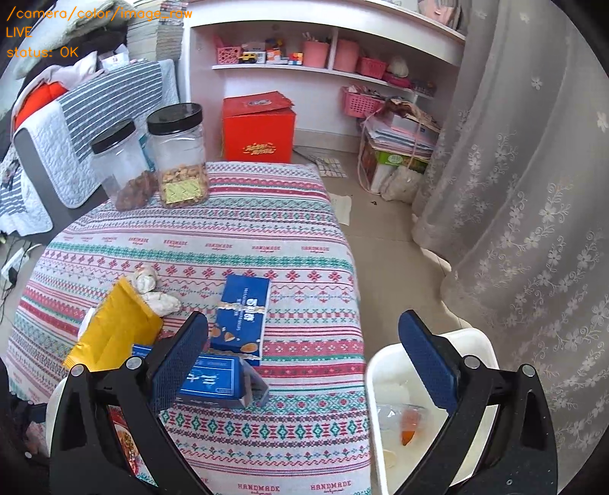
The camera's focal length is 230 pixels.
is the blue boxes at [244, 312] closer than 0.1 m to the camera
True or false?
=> False.
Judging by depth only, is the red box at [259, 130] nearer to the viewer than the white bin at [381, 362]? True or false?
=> False.
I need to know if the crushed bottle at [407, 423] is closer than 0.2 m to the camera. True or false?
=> False.
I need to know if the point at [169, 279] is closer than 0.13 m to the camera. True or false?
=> False.
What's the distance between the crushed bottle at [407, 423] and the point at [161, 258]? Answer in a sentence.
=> The vector from the crushed bottle at [407, 423] to the point at [161, 258] has a length of 0.502 m.
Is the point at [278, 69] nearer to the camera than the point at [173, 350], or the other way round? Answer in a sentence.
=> Of the point at [173, 350] and the point at [278, 69], the one in front from the camera's view is the point at [173, 350].
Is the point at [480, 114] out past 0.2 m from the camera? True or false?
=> True.
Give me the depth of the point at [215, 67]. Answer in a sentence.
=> Looking through the camera, the point at [215, 67] is about 0.705 m away.
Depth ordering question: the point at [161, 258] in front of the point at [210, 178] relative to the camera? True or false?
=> True.
